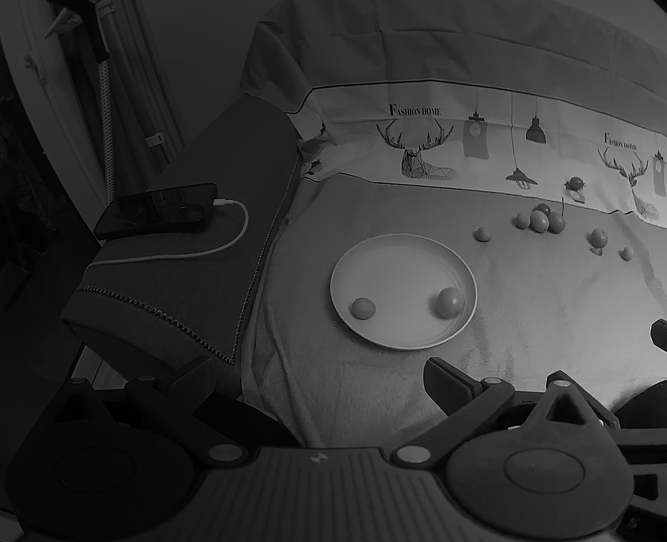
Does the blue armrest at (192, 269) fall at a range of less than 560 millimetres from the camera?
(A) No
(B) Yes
(B) Yes
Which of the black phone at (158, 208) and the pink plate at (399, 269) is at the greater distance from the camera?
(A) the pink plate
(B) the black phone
(A) the pink plate
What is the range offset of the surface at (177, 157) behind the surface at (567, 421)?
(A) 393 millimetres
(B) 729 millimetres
(A) 393 millimetres
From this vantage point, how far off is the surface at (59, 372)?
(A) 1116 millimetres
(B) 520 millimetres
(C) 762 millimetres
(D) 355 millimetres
(C) 762 millimetres
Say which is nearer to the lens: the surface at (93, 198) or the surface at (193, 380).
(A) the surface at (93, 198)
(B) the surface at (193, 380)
(B) the surface at (193, 380)
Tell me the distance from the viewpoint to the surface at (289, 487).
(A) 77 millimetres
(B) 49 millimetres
(B) 49 millimetres
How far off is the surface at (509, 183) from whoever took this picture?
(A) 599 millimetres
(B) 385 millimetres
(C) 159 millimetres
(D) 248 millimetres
(A) 599 millimetres
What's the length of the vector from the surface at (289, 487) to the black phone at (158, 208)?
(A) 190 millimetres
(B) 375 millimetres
(B) 375 millimetres
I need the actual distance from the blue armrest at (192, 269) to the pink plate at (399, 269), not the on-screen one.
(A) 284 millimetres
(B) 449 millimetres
(A) 284 millimetres
